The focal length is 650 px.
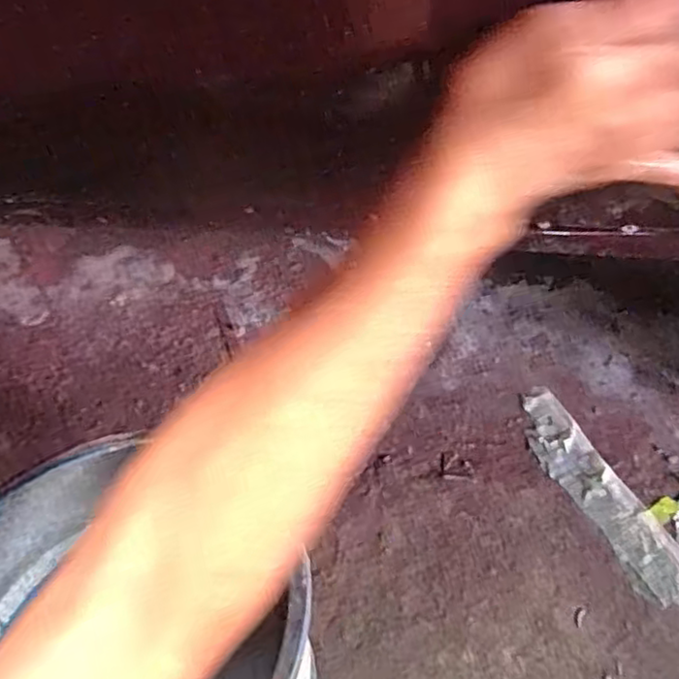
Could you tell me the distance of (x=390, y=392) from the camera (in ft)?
0.945

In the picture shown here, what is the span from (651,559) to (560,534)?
88mm

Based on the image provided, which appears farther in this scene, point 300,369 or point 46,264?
point 46,264

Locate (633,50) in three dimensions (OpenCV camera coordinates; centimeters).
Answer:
(12.4, -12.2, 25.1)

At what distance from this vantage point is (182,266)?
3.052 feet

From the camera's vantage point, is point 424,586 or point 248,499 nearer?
point 248,499

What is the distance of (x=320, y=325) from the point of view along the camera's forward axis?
0.284 meters

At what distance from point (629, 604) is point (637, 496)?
0.354 ft

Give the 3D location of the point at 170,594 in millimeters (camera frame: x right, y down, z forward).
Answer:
(-60, 93, 262)

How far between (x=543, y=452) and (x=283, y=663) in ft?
1.274

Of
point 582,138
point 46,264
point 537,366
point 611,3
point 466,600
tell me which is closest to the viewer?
point 611,3

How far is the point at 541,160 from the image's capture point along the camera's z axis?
28.4 cm

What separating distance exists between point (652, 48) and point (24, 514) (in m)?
0.495

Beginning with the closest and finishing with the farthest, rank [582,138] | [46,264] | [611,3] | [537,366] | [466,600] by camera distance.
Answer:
[611,3], [582,138], [466,600], [537,366], [46,264]

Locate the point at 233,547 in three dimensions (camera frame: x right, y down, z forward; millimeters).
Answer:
(-38, 79, 266)

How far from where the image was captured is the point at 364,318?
28.3 cm

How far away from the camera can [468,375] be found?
0.767 m

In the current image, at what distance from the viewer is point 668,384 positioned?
69.9cm

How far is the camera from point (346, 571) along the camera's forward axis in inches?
26.16

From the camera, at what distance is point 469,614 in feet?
2.022

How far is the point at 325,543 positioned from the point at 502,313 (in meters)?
0.341

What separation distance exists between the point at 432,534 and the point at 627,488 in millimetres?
207

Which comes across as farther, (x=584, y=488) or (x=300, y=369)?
(x=584, y=488)
